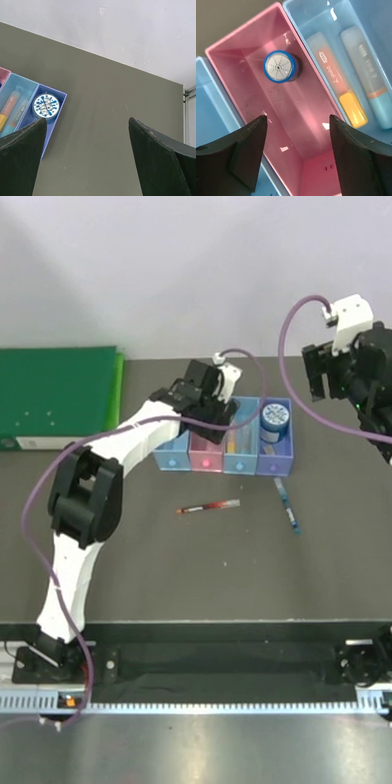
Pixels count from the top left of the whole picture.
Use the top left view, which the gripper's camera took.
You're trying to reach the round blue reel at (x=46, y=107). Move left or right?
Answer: left
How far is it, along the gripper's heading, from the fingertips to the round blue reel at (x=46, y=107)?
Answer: Approximately 0.148 meters.
